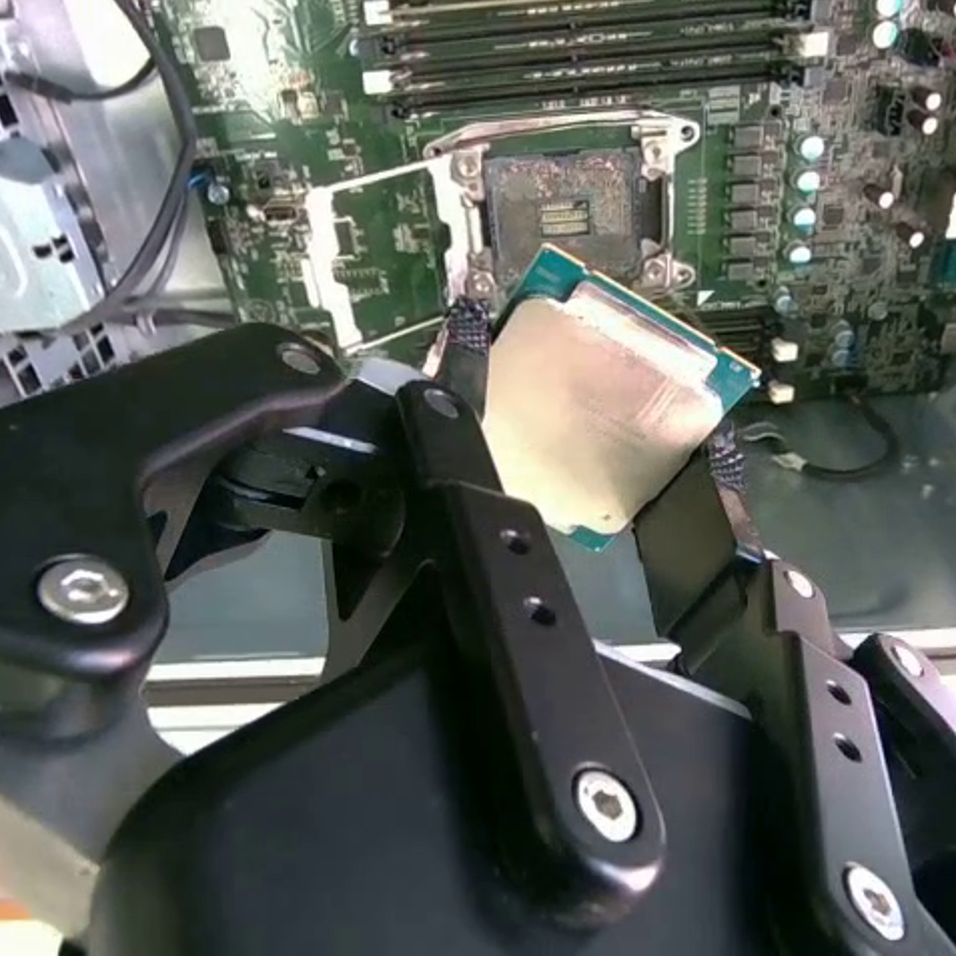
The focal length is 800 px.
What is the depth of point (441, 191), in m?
0.295
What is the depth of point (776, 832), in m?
0.075
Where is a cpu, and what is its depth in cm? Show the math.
Location: (602, 409)
Opposite edges: (489, 347), (684, 463)
Size in pixels = sqrt((684 - 489)**2 + (463 - 347)**2) = 227 px
Physical size ~ 4.2 cm
Depth = focal length * physical size / size in pixels = 800 * 4.2 / 227 = 14.8 cm
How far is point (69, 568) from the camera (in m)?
0.062
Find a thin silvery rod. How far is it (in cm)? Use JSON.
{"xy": [554, 121], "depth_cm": 29.0}
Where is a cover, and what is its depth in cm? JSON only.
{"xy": [329, 255], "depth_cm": 27.7}
